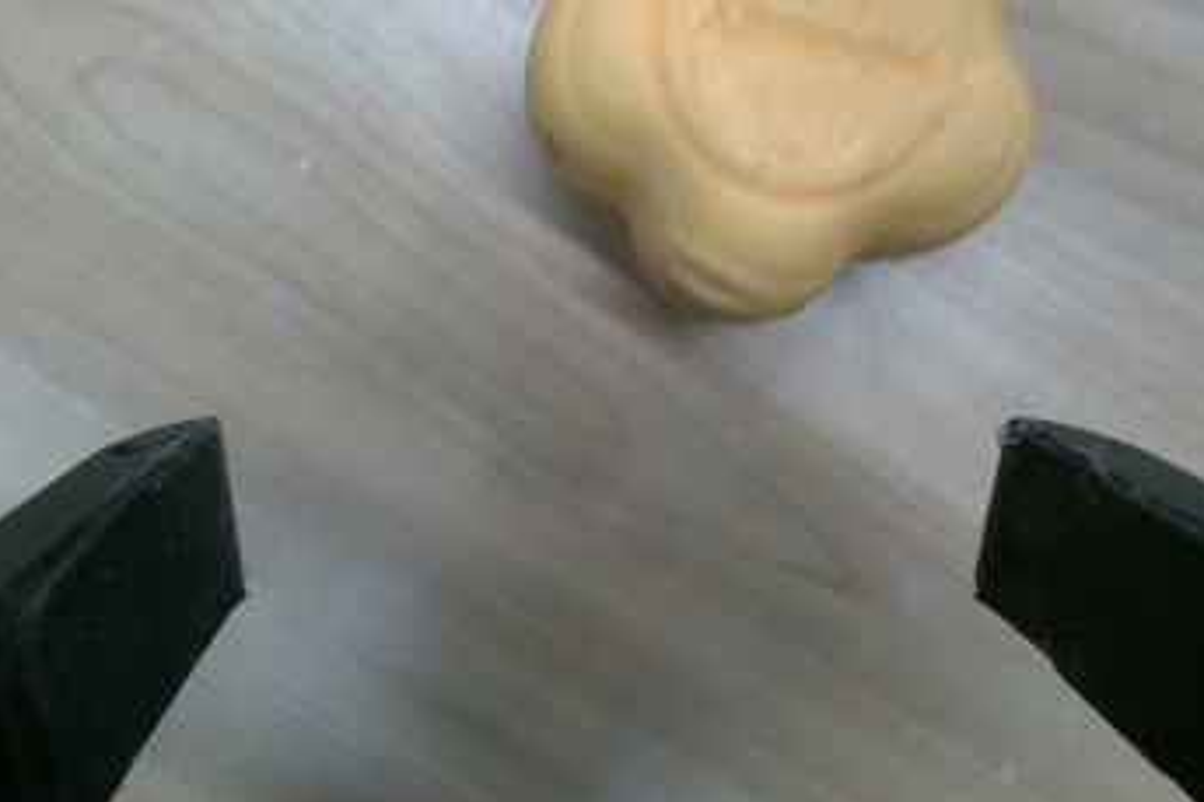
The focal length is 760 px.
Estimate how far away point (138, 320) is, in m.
0.125
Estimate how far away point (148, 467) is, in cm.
7.3
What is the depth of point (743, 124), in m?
0.088
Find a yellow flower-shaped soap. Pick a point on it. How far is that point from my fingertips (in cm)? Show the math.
Where the fingertips would meet: at (625, 464), depth ≈ 11.2 cm
Yellow flower-shaped soap: at (799, 131), depth ≈ 8.8 cm
Forward = object depth - fingertip depth = 8.8 - 11.2 = -2.4 cm
Right of the fingertips ≈ 1.8 cm
Down from the fingertips ≈ -4.0 cm
Total distance = sqrt(forward^2 + right^2 + down^2) = sqrt((-2.4)^2 + 1.8^2 + (-4.0)^2) = 5.0 cm
